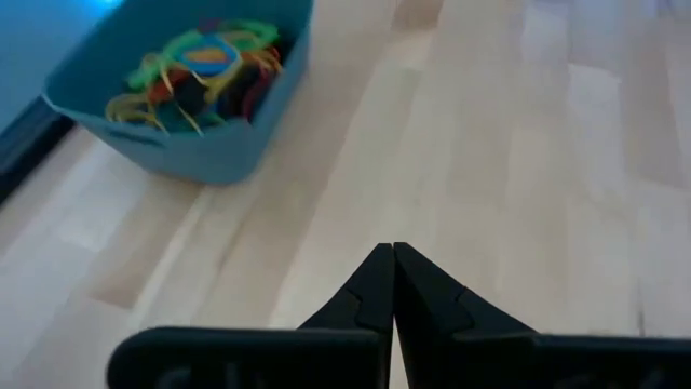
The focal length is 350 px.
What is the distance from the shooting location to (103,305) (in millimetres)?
240

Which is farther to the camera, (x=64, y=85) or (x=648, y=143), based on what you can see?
(x=648, y=143)

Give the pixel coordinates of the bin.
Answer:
[185,129]

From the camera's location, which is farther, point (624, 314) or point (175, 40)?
point (175, 40)

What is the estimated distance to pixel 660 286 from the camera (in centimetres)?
24.5

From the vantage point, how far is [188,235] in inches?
10.47

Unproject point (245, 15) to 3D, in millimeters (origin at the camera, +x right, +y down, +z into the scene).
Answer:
(-106, -187, 355)

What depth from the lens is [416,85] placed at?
0.345 meters

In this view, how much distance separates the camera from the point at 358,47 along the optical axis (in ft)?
1.227

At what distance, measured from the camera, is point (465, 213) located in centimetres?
27.4

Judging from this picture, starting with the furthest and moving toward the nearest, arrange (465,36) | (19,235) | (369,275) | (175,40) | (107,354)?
(465,36)
(175,40)
(19,235)
(107,354)
(369,275)

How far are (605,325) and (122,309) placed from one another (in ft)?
1.076

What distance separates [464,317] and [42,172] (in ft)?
1.205

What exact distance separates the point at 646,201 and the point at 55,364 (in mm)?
444

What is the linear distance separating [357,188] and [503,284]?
13.0 centimetres

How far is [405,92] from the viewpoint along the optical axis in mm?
341

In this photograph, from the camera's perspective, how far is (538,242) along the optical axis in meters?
0.262

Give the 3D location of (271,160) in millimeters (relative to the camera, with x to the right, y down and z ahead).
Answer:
(-66, -33, 301)
